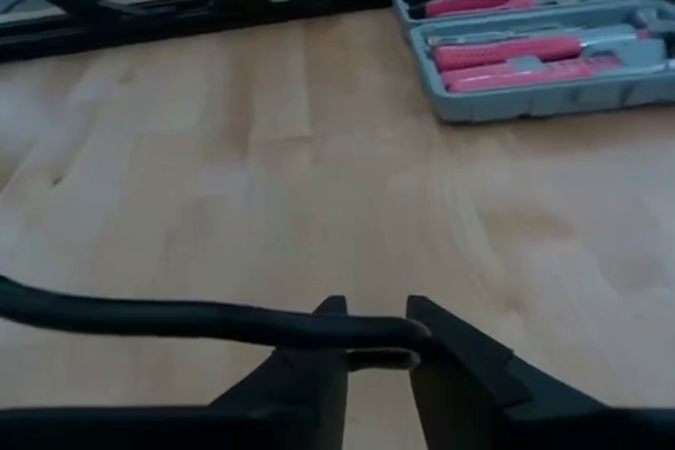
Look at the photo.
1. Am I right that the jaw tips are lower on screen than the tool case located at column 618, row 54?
Yes.
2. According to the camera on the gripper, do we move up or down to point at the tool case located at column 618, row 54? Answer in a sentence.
Move the hand up.
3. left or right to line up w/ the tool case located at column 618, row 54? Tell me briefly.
Right, judging by the image.
